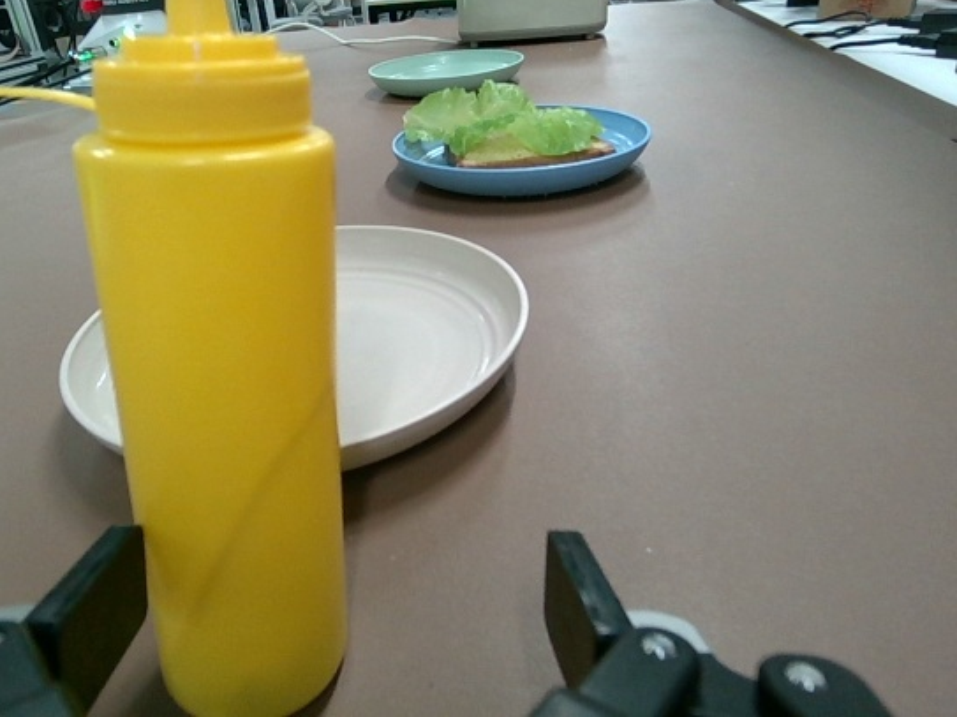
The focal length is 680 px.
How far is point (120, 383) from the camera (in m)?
0.131
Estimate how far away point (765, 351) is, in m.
0.285
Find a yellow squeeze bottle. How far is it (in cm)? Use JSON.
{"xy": [207, 166], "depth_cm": 10.9}
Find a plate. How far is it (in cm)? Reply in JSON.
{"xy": [434, 310], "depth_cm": 32.7}
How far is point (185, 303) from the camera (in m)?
0.117
